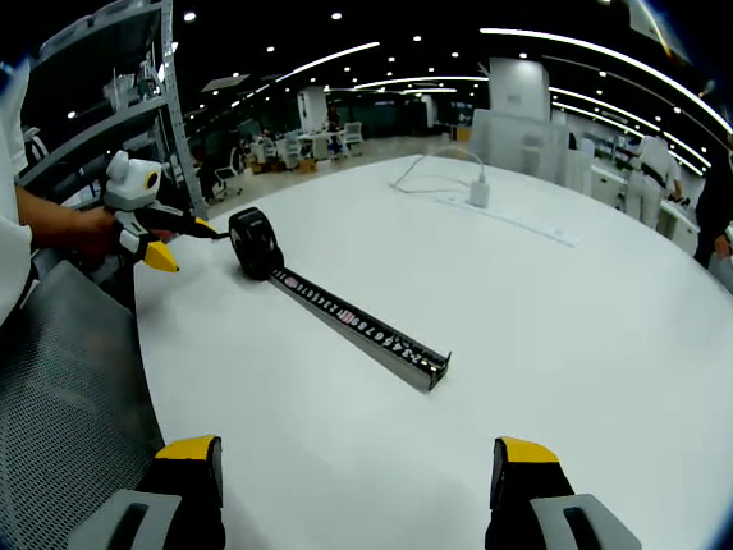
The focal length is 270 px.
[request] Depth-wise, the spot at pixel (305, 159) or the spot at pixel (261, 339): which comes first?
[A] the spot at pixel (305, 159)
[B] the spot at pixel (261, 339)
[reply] B
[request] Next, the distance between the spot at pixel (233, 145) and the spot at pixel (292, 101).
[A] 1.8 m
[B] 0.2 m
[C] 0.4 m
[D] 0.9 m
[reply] A
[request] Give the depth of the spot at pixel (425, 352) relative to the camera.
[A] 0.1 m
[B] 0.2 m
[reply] B
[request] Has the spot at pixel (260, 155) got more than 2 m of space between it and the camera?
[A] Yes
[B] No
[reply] A
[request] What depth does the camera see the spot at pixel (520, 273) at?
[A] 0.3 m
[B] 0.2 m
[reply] A
